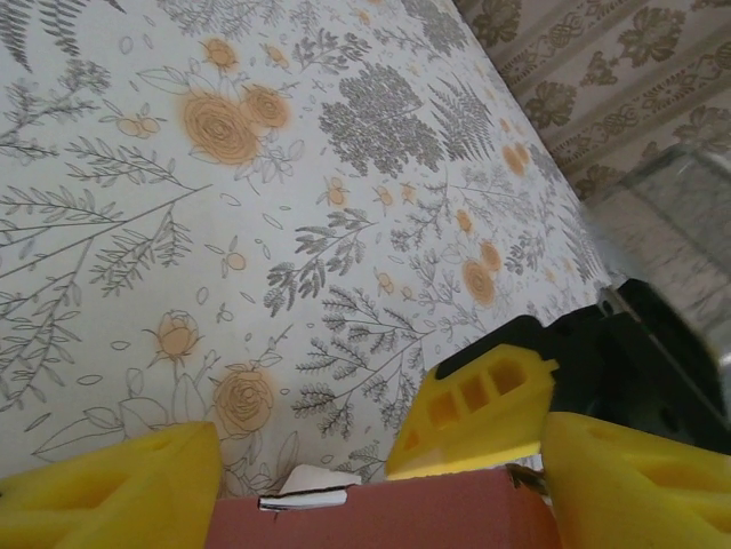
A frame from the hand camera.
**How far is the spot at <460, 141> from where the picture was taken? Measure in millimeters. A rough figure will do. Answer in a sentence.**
The camera sees the spot at <460, 141> at a depth of 434 mm.

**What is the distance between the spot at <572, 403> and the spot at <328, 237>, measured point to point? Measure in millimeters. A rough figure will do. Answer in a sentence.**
The vector from the spot at <572, 403> to the spot at <328, 237> has a length of 164 mm.

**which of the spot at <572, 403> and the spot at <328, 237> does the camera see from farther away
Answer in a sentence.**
For the spot at <572, 403> versus the spot at <328, 237>, the deeper object is the spot at <328, 237>.

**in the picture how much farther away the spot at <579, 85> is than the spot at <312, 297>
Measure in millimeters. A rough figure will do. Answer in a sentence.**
The range offset of the spot at <579, 85> beyond the spot at <312, 297> is 368 mm.

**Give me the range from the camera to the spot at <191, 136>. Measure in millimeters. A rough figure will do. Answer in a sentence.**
From the lens, the spot at <191, 136> is about 224 mm away.

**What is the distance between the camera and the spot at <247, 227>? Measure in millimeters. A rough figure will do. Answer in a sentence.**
The estimated depth of the spot at <247, 227> from the camera is 226 mm.

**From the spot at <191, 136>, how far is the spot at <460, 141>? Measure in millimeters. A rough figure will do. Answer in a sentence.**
In the real scene, the spot at <191, 136> and the spot at <460, 141> are separated by 283 mm, point to point.

